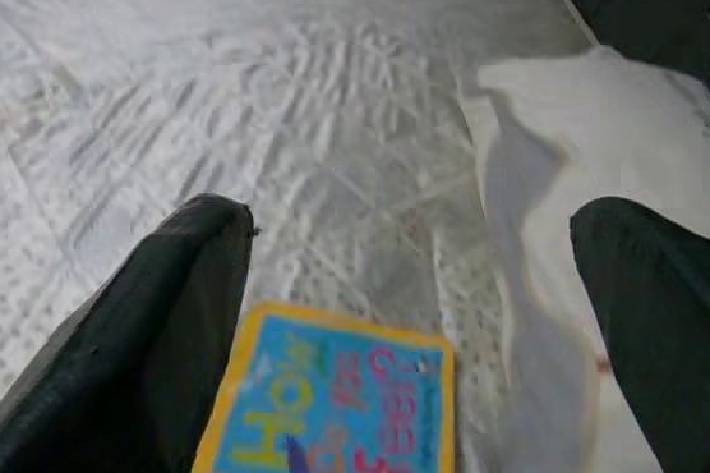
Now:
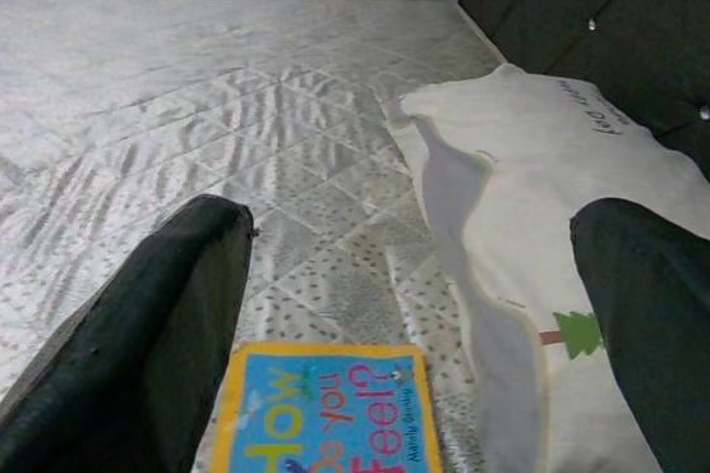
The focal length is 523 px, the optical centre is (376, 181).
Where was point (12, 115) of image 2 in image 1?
[84, 33]
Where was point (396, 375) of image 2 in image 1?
[421, 368]
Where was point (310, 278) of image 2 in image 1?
[347, 245]
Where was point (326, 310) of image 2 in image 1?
[358, 282]
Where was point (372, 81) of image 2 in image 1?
[450, 49]
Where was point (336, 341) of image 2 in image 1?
[363, 319]
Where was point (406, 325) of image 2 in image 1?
[442, 315]
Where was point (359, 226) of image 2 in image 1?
[409, 200]
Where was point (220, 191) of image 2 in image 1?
[270, 140]
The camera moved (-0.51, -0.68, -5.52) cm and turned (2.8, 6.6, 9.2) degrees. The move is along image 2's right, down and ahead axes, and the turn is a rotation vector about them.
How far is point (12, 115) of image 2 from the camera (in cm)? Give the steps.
Match in image 1: (84, 33)
Lens distortion: small
Without the rotation = (84, 33) rotated by (-2.8, -6.6, -9.2) degrees = (-17, 106)
Parallax in x = -17 - 12 = -29 px
Pixels from centre = -17 - 376 = -393 px
Depth = (focal length × move right - pixels from centre × move ahead) / parallax = (523 × (-0.51) - (-393) × (-5.52)) / (-29) = (-266.73 - 2169.36) / (-29) = -2436.09 / (-29) = 84.0 cm
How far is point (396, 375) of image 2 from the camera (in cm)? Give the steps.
Match in image 1: (421, 368)
Lens distortion: small
Without the rotation = (421, 368) rotated by (-2.8, -6.6, -9.2) degrees = (393, 391)
Parallax in y = 391 - 375 = 16 px
Pixels from centre = 391 - 181 = 210 px
Depth = (focal length × move down - pixels from centre × move ahead) / parallax = (523 × (-0.68) - 210 × (-5.52)) / 16 = (-355.64 - (-1159.2)) / 16 = 803.56 / 16 = 50.2 cm
